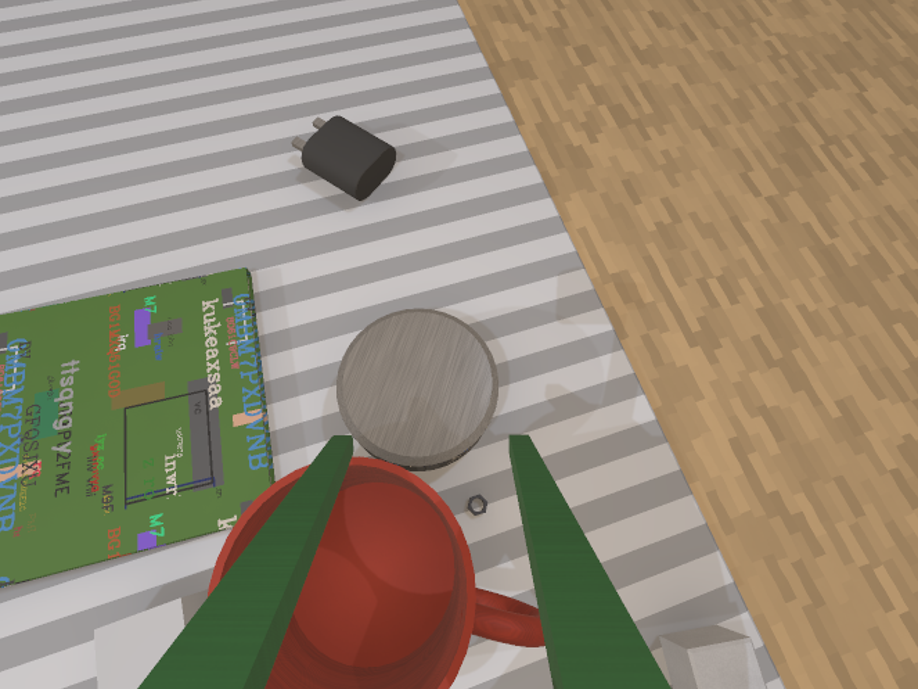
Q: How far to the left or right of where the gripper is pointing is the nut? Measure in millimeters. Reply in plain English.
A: It comes to 23 mm right.
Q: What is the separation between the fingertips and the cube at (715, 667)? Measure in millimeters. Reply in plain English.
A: Looks like 168 mm.
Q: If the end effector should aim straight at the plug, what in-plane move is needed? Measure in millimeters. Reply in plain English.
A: Slide 63 mm left and 103 mm up.
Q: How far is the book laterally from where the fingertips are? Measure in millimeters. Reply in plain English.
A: Probably 180 mm left.
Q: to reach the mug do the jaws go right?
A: No
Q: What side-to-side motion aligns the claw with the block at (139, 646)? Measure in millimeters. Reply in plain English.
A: About 123 mm left, I think.
